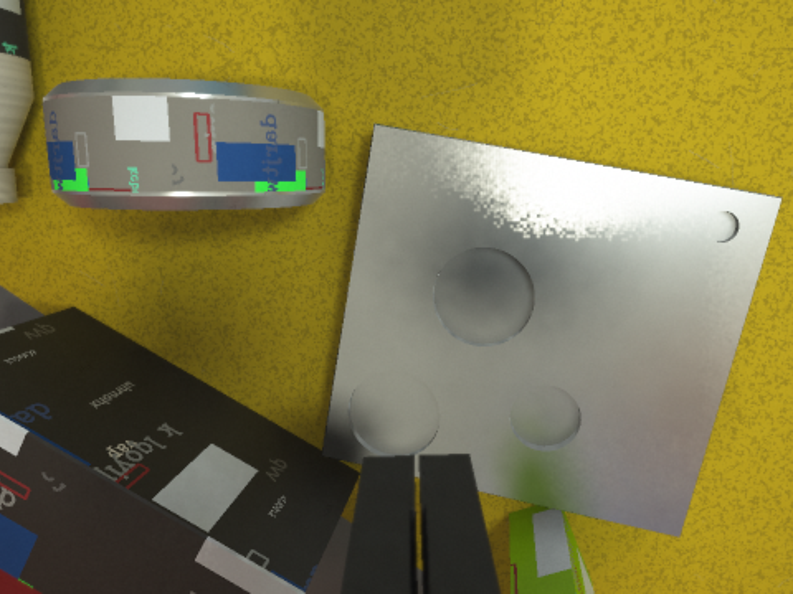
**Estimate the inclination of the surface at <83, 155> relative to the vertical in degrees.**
73

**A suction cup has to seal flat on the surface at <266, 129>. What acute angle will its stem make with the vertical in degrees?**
54

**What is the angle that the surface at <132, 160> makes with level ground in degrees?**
5

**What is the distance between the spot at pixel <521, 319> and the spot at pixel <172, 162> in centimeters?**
13.1

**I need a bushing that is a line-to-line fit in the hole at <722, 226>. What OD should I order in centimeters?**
1.1

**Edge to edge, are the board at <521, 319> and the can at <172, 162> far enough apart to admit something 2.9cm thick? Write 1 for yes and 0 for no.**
0

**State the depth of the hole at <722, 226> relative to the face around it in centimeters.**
0.3

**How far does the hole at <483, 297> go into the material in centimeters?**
0.4

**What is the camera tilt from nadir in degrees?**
15

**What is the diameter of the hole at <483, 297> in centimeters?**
3.7

